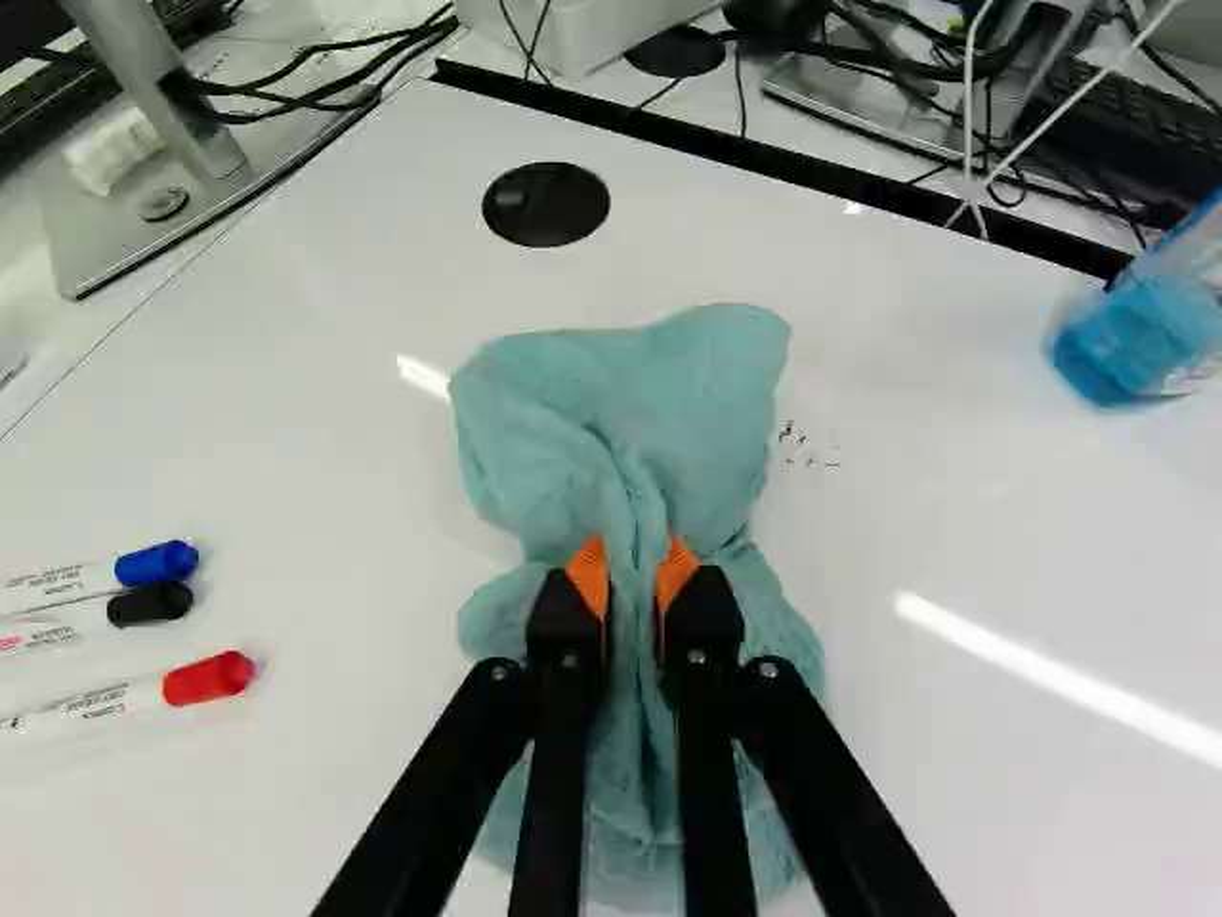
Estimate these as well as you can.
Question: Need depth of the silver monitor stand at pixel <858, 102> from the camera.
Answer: 13.6 inches

